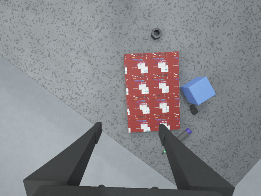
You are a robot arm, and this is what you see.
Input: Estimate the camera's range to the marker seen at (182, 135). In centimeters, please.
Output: 40.0 centimeters
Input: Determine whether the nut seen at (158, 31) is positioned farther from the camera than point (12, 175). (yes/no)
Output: no
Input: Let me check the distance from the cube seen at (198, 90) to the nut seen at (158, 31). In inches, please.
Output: 7.6 inches
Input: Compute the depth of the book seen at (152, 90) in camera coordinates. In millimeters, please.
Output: 374 millimeters
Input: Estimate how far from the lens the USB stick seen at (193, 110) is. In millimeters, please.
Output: 403 millimeters
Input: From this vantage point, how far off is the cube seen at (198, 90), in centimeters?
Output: 34.9 centimeters
